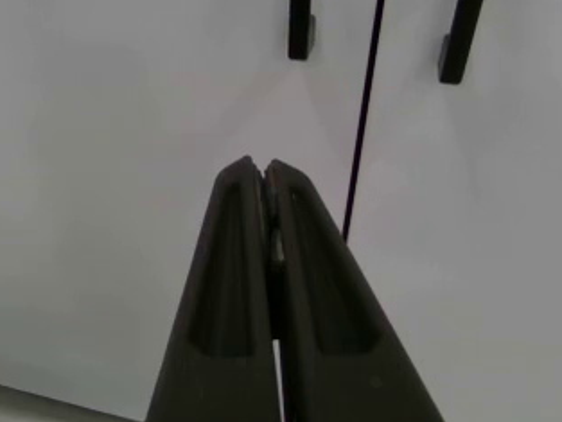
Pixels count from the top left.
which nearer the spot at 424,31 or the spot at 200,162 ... spot at 424,31
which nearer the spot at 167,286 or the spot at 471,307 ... spot at 471,307
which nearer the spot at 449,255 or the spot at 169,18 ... spot at 169,18
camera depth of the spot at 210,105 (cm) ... 35
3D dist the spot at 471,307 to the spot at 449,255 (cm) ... 5
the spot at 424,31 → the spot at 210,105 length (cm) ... 13
